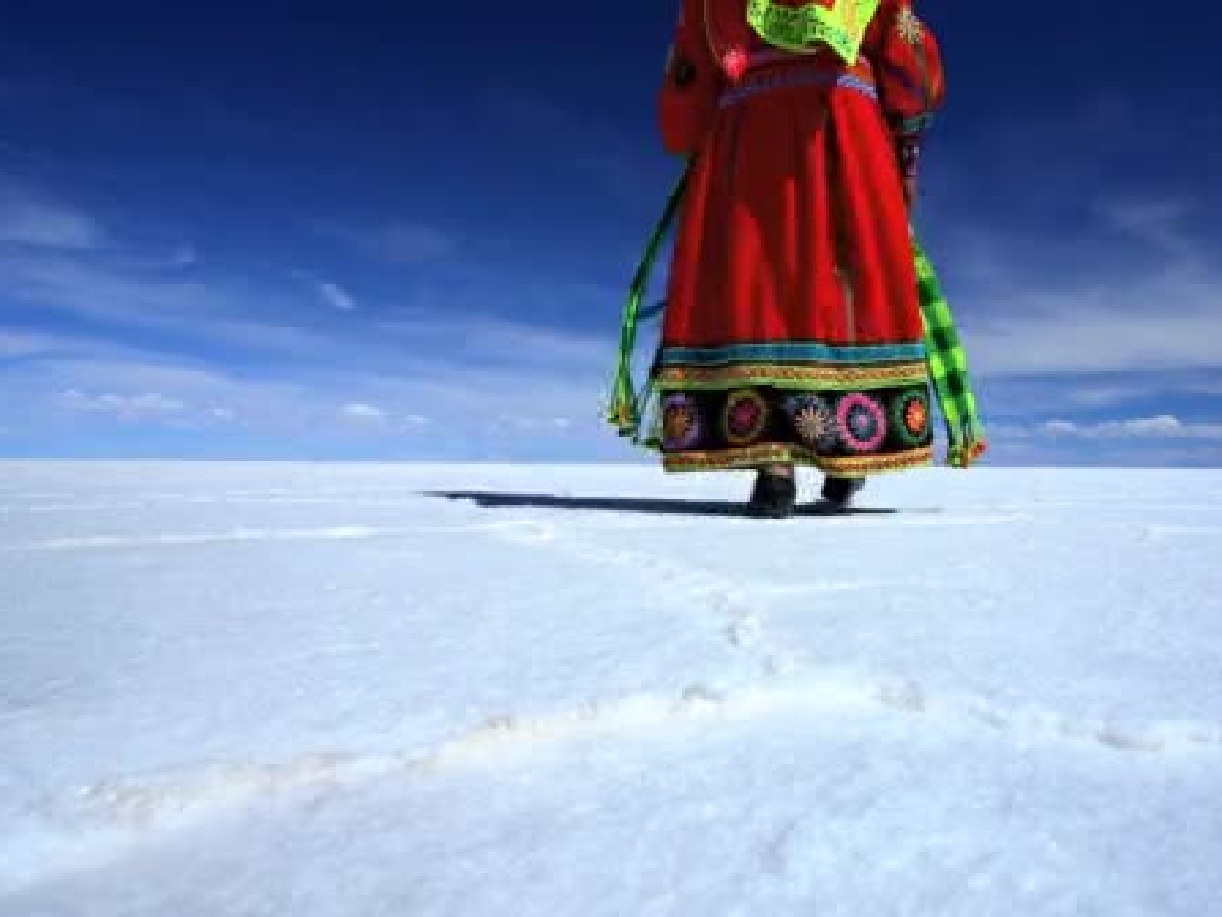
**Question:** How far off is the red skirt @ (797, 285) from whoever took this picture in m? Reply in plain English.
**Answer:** About 2.27 meters from the camera.

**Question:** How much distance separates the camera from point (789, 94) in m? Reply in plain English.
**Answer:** It's about 2.32 meters away.

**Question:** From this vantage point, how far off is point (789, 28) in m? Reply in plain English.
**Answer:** It's about 2.21 meters away.

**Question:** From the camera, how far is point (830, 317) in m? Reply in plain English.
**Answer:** I'd estimate 2.25 meters.

